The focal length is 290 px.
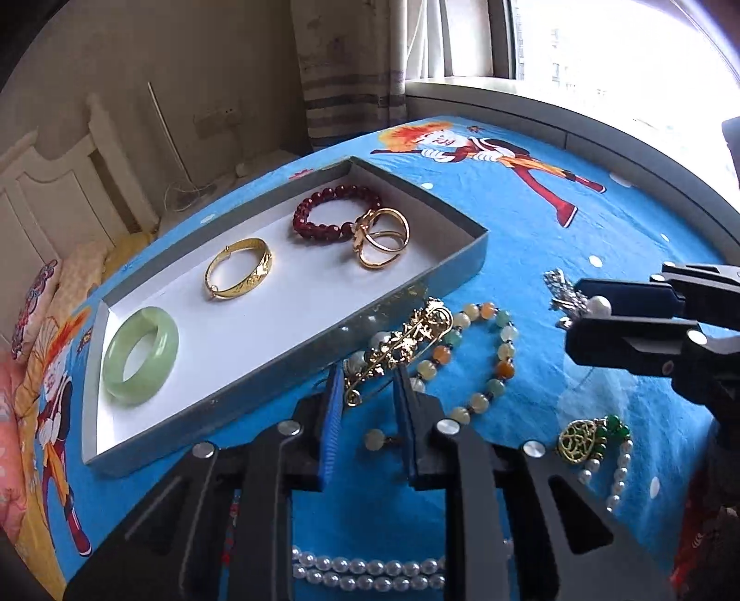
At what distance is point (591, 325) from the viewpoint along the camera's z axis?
0.07 m

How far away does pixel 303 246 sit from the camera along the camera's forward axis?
0.22 metres

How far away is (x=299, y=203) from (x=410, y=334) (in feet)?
0.59

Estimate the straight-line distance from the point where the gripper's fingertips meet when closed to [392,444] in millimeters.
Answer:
33

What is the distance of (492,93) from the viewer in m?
0.37

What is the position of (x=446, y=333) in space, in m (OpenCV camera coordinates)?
(0.040, 0.015, 0.144)

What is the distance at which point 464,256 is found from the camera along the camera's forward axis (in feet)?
0.49

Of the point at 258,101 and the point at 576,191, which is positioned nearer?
the point at 576,191

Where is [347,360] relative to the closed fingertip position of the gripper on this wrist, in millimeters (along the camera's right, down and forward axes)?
(-11, -6, 11)

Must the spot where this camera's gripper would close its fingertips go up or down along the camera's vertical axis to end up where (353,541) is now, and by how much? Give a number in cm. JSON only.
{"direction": "down", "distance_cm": 6.7}

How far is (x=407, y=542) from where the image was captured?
0.288 ft

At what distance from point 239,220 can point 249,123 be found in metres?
0.87

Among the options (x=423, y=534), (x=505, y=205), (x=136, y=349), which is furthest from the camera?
(x=505, y=205)

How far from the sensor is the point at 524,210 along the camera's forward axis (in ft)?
0.71

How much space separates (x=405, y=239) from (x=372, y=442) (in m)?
0.13

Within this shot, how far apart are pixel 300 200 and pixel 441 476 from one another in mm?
251

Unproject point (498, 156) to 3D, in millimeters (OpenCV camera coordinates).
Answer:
(163, -186, 296)

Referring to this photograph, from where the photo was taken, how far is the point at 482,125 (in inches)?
15.55

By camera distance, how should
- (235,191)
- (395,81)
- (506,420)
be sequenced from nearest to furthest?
(506,420) < (235,191) < (395,81)

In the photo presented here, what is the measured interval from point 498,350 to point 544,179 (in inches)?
9.31

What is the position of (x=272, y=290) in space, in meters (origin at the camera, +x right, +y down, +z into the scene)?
(-0.067, -0.010, 0.190)

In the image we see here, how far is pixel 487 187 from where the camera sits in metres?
0.25

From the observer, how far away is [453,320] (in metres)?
0.15

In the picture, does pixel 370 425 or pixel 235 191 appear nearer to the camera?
pixel 370 425

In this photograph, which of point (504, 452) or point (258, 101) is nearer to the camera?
point (504, 452)

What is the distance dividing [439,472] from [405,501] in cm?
5.6

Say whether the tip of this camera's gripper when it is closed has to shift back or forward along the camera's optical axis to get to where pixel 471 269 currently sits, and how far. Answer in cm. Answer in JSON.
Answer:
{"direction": "forward", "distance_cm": 3.4}
